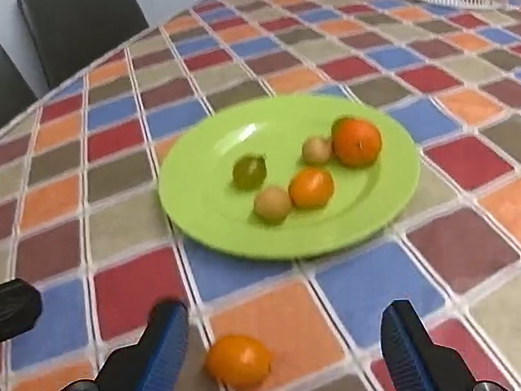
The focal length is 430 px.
Going by the photo, to move the green plate located at 199,195 to where the orange tomato located at 356,142 is, would you go right or left?
Answer:
right
Would the robot find the orange tomato located at 356,142 narrow enough for its fingers, which open to 6 cm?
Answer:
yes
